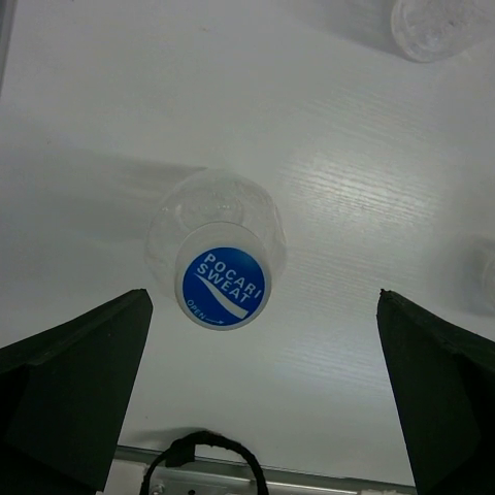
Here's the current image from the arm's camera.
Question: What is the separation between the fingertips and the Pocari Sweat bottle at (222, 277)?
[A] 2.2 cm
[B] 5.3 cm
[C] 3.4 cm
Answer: C

